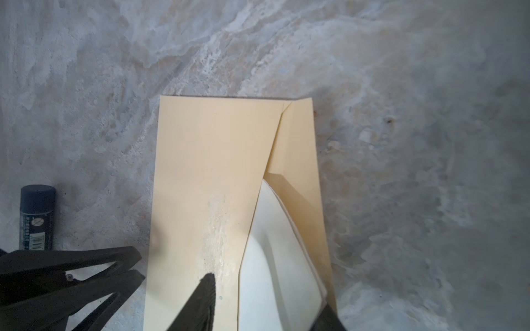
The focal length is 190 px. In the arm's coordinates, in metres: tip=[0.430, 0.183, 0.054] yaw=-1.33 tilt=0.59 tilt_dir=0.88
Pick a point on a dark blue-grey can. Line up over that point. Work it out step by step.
Dark blue-grey can: at (37, 218)
Where the gripper would land: (262, 271)
Offset right in the image ≈ -0.274 m
Offset up in the image ≈ 0.010 m
Image right, in the arm's axes = (cos(yaw), sin(yaw)) = (cos(-1.33), sin(-1.33)) = (0.238, -0.971)
Image up, in the arm's axes = (-sin(yaw), cos(yaw)) = (0.971, 0.238)
Move = offset right × image right + offset up × image up = -0.274 × (0.238, -0.971) + 0.010 × (0.971, 0.238) = (-0.056, 0.268) m
Target = tip + move = (0.430, 0.183) + (-0.056, 0.268) = (0.374, 0.451) m
Length of the move = √((-0.056)² + 0.268²) = 0.274 m
Lined up to begin with (within 0.02 m)? 0.274 ≥ 0.02, so no
